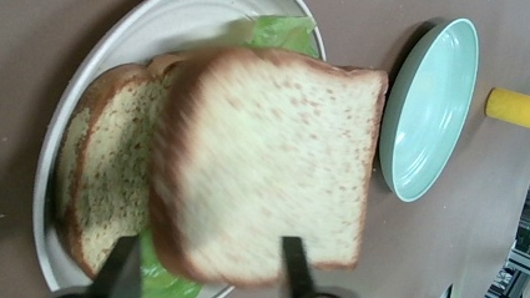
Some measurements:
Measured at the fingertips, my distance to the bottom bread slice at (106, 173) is 7.2 cm.
